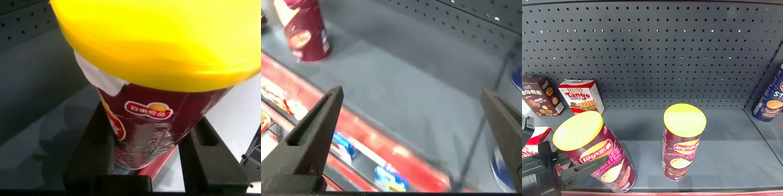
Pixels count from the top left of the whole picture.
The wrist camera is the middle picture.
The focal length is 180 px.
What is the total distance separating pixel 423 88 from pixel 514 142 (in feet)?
0.741

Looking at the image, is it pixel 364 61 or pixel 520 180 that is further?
pixel 364 61

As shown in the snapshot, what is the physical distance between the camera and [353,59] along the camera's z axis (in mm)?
333

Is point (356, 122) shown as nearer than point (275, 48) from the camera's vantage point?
Yes

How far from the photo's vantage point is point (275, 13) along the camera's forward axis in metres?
0.386

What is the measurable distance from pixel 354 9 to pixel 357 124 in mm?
305

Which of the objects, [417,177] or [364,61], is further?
[364,61]

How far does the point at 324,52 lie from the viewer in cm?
32.1

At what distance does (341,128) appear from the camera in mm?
286

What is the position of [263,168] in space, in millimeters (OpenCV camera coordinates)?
(-47, 26, 68)

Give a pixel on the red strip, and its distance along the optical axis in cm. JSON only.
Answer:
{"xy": [390, 147], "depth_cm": 24.9}

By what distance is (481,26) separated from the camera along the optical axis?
366 millimetres

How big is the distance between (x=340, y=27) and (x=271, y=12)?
5.84 inches

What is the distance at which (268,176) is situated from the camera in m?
0.066

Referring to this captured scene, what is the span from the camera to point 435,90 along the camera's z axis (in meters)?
0.304

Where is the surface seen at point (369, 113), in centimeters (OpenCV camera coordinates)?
(-3.3, 2.3, 26.8)

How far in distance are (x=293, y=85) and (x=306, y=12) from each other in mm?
119

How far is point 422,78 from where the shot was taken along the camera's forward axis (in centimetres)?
31.8
